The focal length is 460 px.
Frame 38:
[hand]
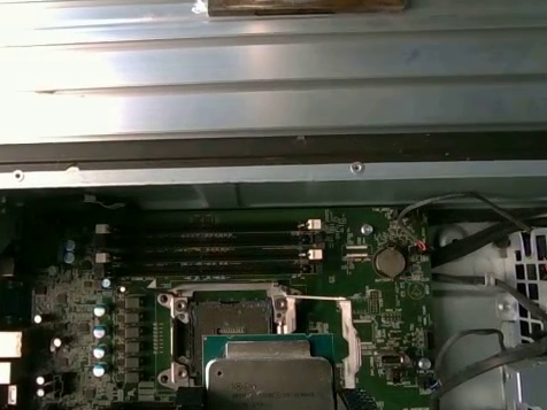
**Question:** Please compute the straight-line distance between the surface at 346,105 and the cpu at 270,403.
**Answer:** 26.9 cm

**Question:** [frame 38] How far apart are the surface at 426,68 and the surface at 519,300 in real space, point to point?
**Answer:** 18.6 cm

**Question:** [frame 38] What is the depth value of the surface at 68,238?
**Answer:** 32.2 cm

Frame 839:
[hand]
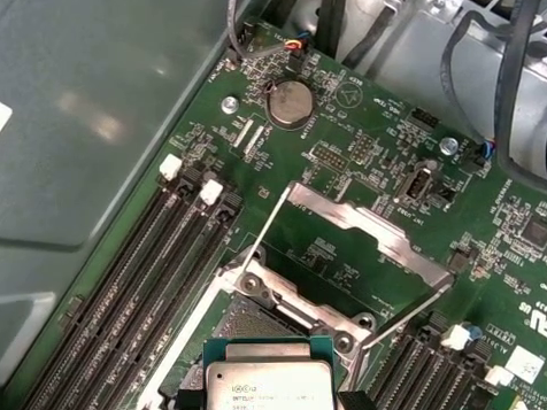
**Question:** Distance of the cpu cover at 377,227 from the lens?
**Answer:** 14.4 cm

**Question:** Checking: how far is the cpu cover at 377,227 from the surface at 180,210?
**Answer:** 9.1 cm

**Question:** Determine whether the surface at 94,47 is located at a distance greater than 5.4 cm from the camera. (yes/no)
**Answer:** yes

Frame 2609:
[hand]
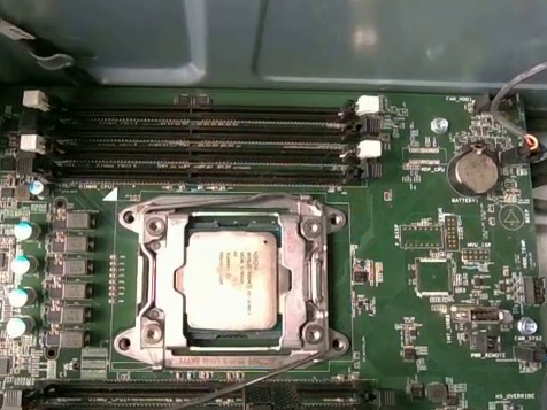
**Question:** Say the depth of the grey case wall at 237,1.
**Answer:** 15.4 cm

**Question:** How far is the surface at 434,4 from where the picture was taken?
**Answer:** 16.1 cm

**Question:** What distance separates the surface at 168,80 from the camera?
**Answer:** 21.4 cm

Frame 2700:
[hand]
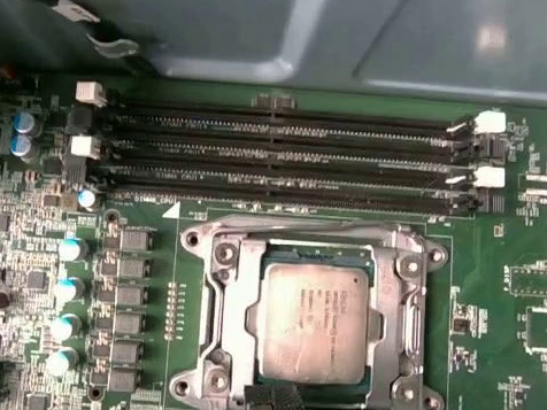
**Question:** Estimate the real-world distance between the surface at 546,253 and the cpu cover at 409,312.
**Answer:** 6.3 cm

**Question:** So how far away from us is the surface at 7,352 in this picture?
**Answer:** 16.2 cm

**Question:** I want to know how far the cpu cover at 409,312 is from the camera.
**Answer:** 17.2 cm

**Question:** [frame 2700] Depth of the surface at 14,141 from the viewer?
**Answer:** 16.3 cm

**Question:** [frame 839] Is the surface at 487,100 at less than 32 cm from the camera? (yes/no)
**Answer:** yes

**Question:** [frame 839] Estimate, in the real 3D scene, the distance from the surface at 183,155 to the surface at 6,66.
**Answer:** 11.5 cm

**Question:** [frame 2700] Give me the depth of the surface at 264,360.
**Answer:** 16.4 cm

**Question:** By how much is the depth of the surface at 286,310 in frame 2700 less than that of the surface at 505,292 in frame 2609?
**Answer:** 5.0 cm

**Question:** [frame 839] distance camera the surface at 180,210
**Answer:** 19.9 cm

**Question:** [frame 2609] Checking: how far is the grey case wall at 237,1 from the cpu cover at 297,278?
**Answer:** 11.3 cm

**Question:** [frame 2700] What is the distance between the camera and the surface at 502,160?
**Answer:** 17.5 cm

